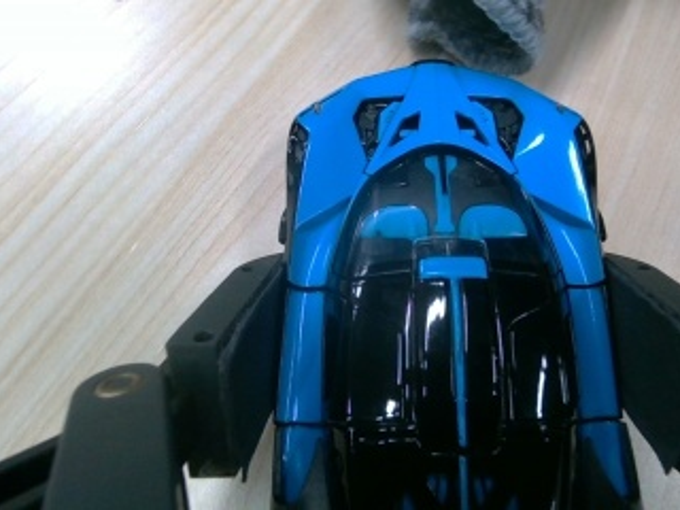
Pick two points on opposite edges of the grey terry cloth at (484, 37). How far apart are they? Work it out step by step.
Real size ≈ 3.8 cm
Endpoints: (411, 37), (540, 37)
Size in pixels = 540 - 411 = 129 px
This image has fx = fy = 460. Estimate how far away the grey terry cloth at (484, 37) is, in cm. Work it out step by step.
Depth = focal length · real size / size in pixels = 460 · 3.8 / 129 = 13.6 cm
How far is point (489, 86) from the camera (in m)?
0.092
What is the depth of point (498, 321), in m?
0.074
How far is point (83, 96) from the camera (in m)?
0.130
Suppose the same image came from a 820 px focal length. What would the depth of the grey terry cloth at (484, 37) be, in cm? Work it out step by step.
Depth = focal length · real size / size in pixels = 820 · 3.8 / 129 = 24.2 cm
